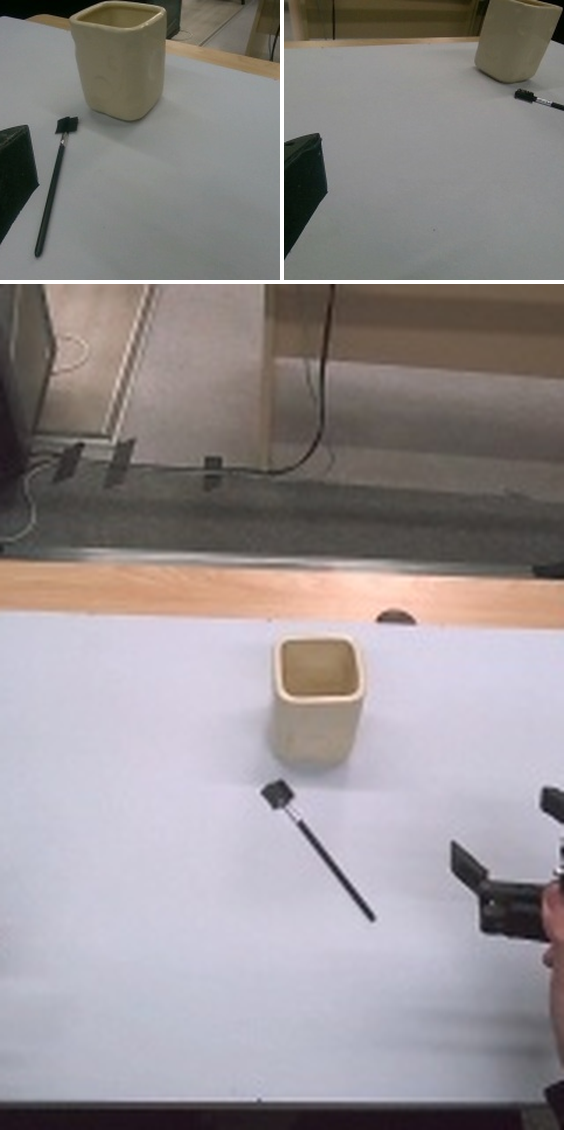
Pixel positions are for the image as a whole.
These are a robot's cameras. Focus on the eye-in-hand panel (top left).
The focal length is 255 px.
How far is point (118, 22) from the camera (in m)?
0.300
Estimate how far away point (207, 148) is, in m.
0.262
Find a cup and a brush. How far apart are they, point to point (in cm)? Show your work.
Cup: pixel (121, 57), depth: about 23.8 cm
Brush: pixel (53, 187), depth: about 22.9 cm
Offset across the image: about 13.5 cm
Depth offset = 23.8 - 22.9 = 0.9 cm
Distance = sqrt(offset across the image^2 + depth offset^2) = sqrt(13.5^2 + 0.9^2) = 13.5 cm
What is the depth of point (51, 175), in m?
0.242
